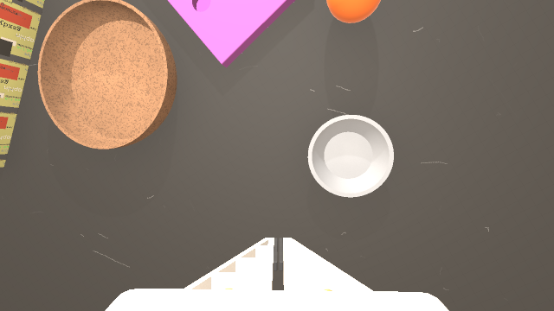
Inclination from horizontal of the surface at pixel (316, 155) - 50 degrees
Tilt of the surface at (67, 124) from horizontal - 83 degrees
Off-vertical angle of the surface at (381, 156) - 41 degrees
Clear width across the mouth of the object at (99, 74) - 0.132 m
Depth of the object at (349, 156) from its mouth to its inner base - 0.012 m
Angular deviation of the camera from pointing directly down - 10 degrees
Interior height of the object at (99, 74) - 0.025 m
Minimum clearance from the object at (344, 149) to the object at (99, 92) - 0.134 m
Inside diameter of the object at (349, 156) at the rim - 0.062 m
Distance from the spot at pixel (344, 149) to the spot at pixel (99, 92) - 0.255 m
